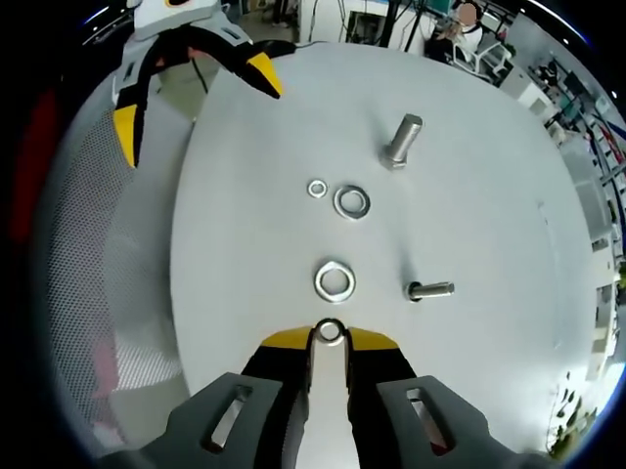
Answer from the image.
1. Quick one: depth of the spot at pixel <439, 170>? Answer in m.
Approximately 0.217 m
2. depth of the spot at pixel <335, 175>
Answer in m.
Approximately 0.204 m
3. how far away is the spot at pixel <416, 274> from the camera in this shot
Answer in m.
Approximately 0.178 m
4. How much distance separates the camera from the spot at pixel <304, 321>? Answer in m.
Approximately 0.162 m
5. How far is the spot at pixel <346, 185> located from the spot at pixel <164, 258>? Answer in m.
Approximately 0.210 m
